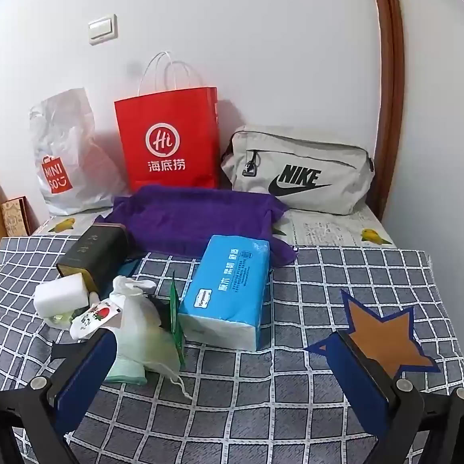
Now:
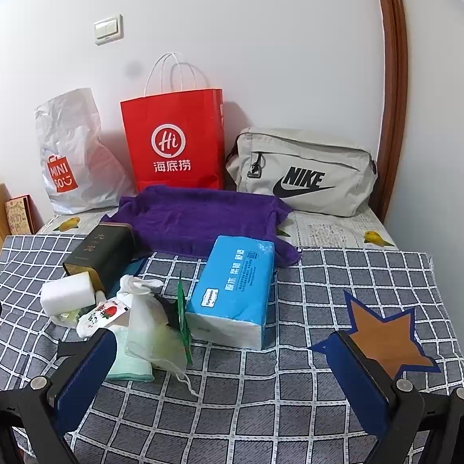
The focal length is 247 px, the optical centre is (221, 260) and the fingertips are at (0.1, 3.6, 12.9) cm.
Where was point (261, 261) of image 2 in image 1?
[255, 260]
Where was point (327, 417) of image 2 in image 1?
[324, 420]
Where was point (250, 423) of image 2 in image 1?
[245, 426]
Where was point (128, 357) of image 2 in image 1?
[120, 359]
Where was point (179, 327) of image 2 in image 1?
[170, 329]
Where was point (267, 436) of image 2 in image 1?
[262, 440]
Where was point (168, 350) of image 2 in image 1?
[161, 352]
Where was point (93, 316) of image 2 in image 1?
[86, 318]
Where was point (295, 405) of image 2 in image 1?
[290, 408]
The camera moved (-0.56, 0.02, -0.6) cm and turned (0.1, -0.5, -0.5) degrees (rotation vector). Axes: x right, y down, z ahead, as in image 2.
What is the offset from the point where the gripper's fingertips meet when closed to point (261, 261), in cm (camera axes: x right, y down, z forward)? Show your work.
Same point in image 1: (255, 260)
Lens distortion: small
With the camera's turn undone = (255, 260) rotated by (-0.1, 0.5, 0.5) degrees = (257, 261)
Shift in x = 257 − 261 = -4 px, too small to triangulate
Depth ≈ 32.9 cm
Right of the camera = (x − centre x) × depth ÷ focal length = (261 − 221) × 32.9 ÷ 247 = 5.3 cm
Down from the camera = (y − centre y) × depth ÷ focal length = (261 − 260) × 32.9 ÷ 247 = 0.1 cm
From the fingertips = (right, down, depth) − fingertips = (5.3, 0.1, 32.9) − (0.1, 3.6, 12.9) = (5.2, -3.5, 20.0) cm
Between the fingers? no
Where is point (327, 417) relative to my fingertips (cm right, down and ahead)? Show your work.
Same point in image 1: (324, 420)
Lens distortion: too large to triangulate
Depth ≈ 20.3 cm
Right of the camera ≈ 11.1 cm
Down from the camera ≈ 16.4 cm
From the fingertips = (right, down, depth) − fingertips = (11.1, 16.4, 20.3) − (0.1, 3.6, 12.9) = (11.0, 12.8, 7.4) cm
Between the fingers? no
